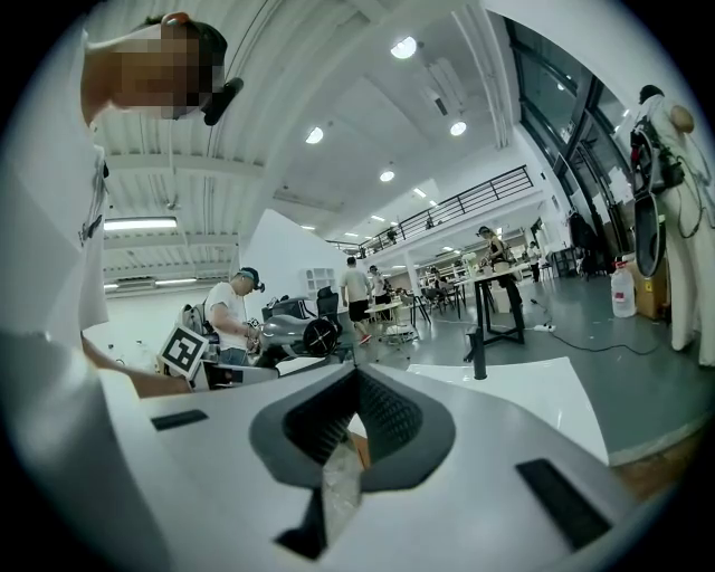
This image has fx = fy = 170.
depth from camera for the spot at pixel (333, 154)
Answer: 5156 mm
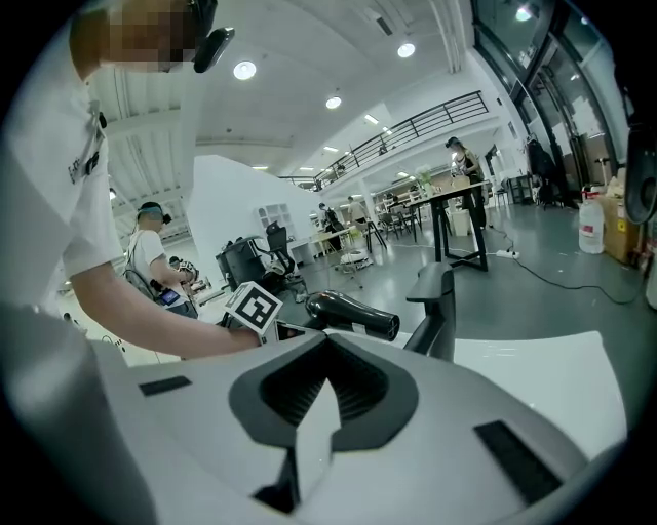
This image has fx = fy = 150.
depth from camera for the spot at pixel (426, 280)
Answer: 139 mm
